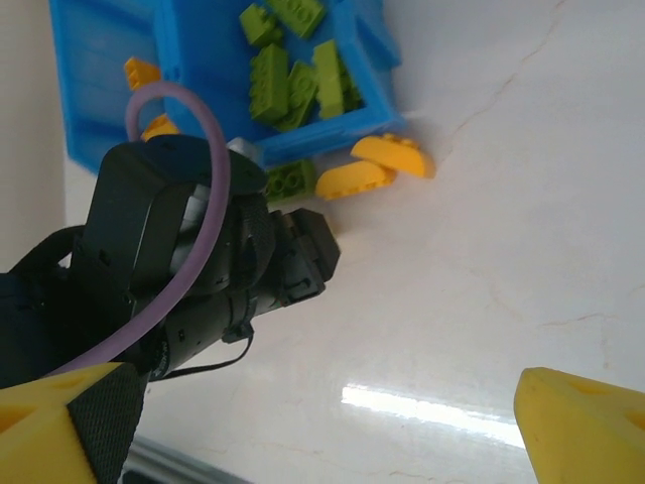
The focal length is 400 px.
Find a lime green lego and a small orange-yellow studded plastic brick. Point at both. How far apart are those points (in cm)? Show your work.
Lime green lego: pixel (269, 66), depth: about 35.6 cm
Small orange-yellow studded plastic brick: pixel (142, 73), depth: about 43.2 cm
Difference across the image: about 15.2 cm
Depth difference = 43.2 - 35.6 = 7.6 cm
Total distance = sqrt(difference across the image^2 + depth difference^2) = sqrt(15.2^2 + 7.6^2) = 17.0 cm
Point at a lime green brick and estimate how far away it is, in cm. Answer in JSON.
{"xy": [303, 86], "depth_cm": 35.9}
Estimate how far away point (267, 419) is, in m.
0.42
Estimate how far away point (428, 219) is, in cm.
32.7
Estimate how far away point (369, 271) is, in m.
0.35
